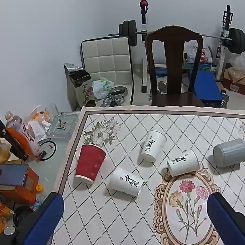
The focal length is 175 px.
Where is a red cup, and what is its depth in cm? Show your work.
Location: (89, 163)
Edges: (80, 179), (96, 145)
Span in the image = sqrt((96 - 80)**2 + (179 - 145)**2) = 38 px
Physical span ~ 11.6 cm
Distance = focal length * physical span / span in the image = 175 * 11.6 / 38 = 53.4 cm
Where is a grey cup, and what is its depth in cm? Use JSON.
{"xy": [230, 153], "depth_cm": 49.0}
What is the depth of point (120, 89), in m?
1.34
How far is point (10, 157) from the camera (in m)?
0.53
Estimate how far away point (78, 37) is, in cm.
116.4
